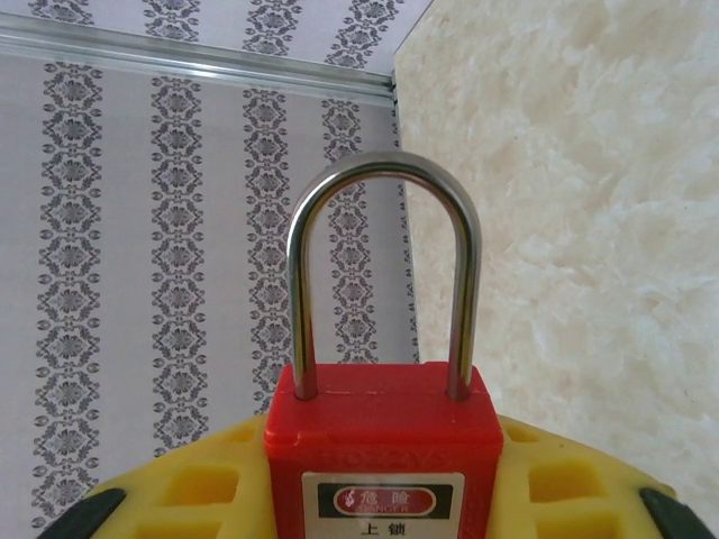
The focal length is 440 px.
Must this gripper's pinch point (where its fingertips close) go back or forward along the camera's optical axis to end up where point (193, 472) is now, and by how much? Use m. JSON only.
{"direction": "back", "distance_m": 0.025}

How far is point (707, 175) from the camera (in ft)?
0.968

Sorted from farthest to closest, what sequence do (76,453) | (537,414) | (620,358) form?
(76,453)
(537,414)
(620,358)

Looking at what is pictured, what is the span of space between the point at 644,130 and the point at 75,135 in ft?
2.230

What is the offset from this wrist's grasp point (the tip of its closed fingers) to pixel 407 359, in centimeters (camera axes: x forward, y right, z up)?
(65.0, 7.9, -10.9)

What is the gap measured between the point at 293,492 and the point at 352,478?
0.010 meters

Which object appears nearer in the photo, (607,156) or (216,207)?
(607,156)

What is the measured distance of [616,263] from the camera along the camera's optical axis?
35.9 cm

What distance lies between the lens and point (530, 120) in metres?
0.444

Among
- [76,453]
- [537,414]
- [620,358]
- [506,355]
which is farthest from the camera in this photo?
[76,453]

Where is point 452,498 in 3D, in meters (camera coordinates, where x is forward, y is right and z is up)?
(0.073, 0.015, -0.037)

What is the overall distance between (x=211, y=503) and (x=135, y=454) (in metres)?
0.625

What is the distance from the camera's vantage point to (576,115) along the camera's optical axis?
392 mm

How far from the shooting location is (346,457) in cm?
7.1

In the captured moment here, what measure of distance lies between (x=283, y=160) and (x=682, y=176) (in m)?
0.555

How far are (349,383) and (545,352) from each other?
400mm

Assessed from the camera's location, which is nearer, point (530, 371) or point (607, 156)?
point (607, 156)

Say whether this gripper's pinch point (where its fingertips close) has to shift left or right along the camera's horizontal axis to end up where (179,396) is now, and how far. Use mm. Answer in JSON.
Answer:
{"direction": "left", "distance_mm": 252}

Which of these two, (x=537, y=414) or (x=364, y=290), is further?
(x=364, y=290)

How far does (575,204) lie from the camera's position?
0.395 metres

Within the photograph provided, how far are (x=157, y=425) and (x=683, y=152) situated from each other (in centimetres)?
64.8

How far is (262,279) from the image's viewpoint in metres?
0.679

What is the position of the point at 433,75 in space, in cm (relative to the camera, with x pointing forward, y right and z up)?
(61.5, 10.2, 27.8)

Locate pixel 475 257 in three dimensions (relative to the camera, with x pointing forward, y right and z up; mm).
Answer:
(74, 19, 3)

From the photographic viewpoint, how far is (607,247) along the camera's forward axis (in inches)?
14.41

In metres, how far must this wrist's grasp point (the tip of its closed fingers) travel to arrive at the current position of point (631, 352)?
0.334

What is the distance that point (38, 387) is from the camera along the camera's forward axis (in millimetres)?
552
